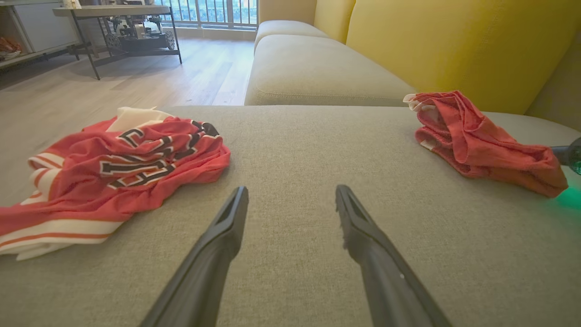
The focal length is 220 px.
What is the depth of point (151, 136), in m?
0.222
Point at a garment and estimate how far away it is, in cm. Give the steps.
Location: (459, 134)
Endpoints: (465, 176), (496, 125)
Size in pixels = √((496 - 465)² + (176 - 125)²) = 60 px
Actual size ≈ 6.6 cm
Distance from the camera = focal length × actual size / size in pixels = 220 × 6.6 / 60 = 24.2 cm
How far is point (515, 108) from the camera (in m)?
0.668
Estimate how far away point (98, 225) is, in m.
0.177
